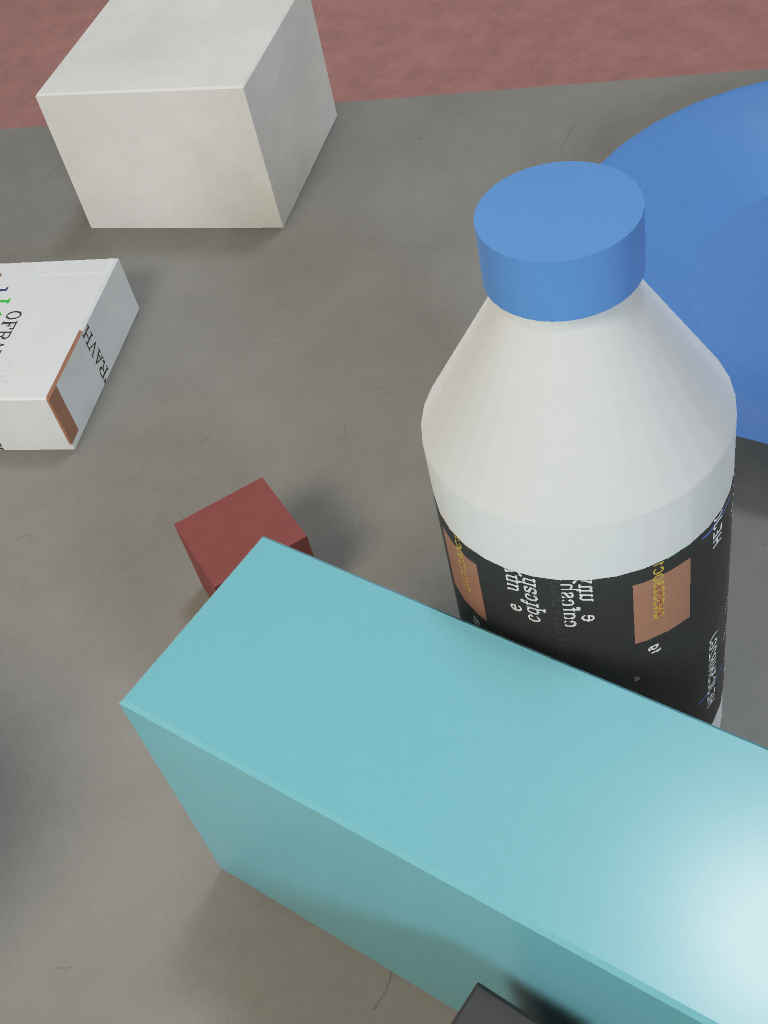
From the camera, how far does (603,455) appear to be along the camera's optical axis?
22.4 cm

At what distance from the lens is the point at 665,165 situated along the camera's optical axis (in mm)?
464

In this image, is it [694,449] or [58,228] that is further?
[58,228]

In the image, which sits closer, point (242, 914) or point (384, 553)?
point (242, 914)

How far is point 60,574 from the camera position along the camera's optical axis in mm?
401

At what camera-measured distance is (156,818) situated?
1.091 feet

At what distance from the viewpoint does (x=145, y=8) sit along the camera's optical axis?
525 mm

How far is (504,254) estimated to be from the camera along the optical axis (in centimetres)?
20.8

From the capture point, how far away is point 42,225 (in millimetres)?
548

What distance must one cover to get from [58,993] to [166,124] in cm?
33.1

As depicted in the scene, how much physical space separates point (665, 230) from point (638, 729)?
0.881 feet

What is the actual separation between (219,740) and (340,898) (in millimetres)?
51

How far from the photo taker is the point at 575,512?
0.747 ft

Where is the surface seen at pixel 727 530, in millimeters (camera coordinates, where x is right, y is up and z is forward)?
(73, -4, 257)

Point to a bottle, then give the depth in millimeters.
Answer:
[586,446], 223 millimeters

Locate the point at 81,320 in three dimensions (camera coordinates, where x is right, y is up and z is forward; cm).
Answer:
(-11.2, 7.1, 44.8)

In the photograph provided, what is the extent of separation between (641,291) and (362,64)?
2.21 meters
